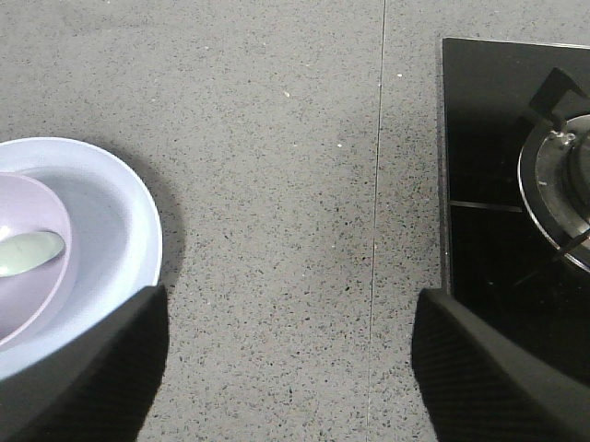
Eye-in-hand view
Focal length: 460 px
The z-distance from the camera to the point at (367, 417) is 31.7 cm.
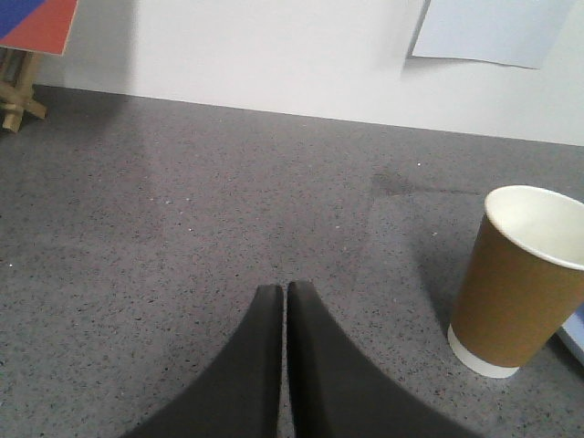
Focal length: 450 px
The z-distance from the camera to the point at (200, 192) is 49.1 cm.
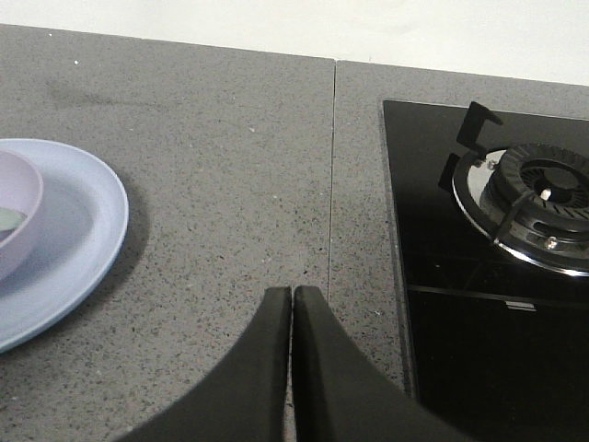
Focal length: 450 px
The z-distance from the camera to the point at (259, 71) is 61.2 cm.
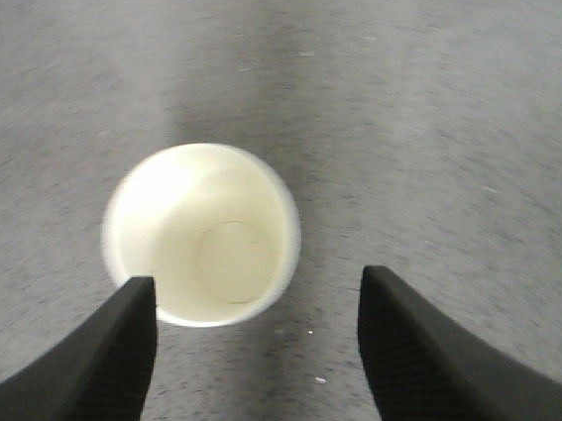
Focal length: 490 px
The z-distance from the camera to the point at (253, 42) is 39.7 cm.
